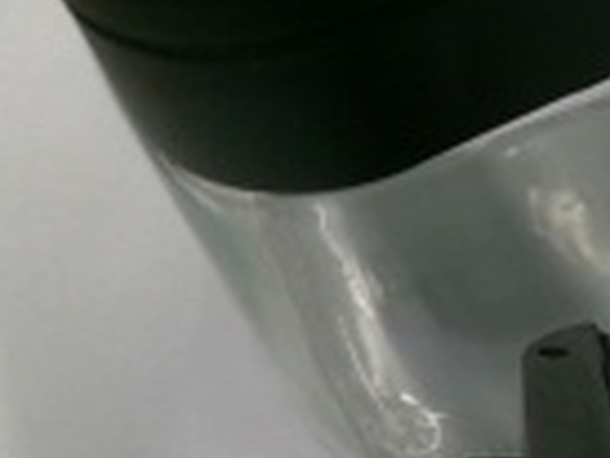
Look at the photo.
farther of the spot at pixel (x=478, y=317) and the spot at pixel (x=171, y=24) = The spot at pixel (x=478, y=317).
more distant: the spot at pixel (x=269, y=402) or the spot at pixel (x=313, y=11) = The spot at pixel (x=269, y=402).
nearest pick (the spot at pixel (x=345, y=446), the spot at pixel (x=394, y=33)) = The spot at pixel (x=394, y=33).
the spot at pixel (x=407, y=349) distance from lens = 14 cm.
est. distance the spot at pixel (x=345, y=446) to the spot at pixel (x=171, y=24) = 8 cm.
